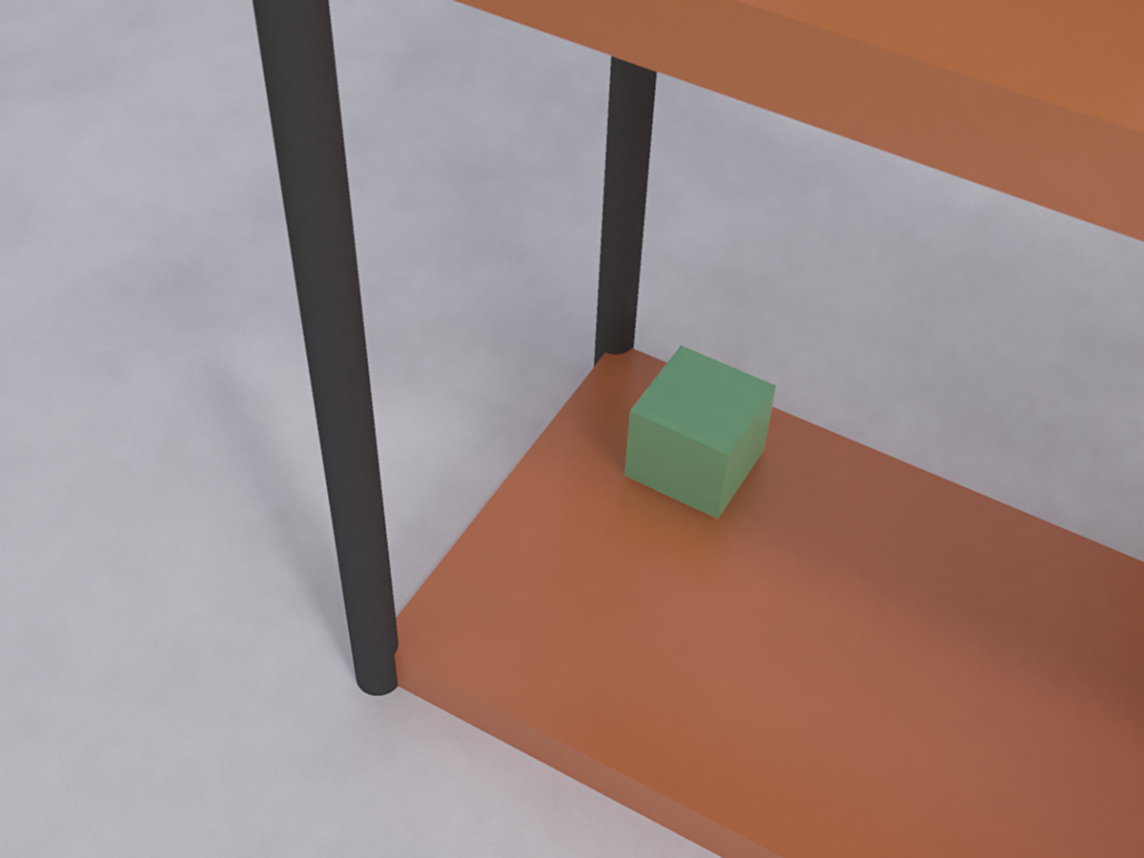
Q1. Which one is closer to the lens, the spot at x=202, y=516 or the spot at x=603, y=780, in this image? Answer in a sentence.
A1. Of the spot at x=202, y=516 and the spot at x=603, y=780, the camera is closer to the spot at x=603, y=780.

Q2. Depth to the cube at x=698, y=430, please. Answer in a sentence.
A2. The cube at x=698, y=430 appears at a camera distance of 46.4 centimeters.

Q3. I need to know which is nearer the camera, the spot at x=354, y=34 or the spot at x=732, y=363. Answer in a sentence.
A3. Looking at the spot at x=354, y=34 and the spot at x=732, y=363, the camera sits closer to the spot at x=732, y=363.

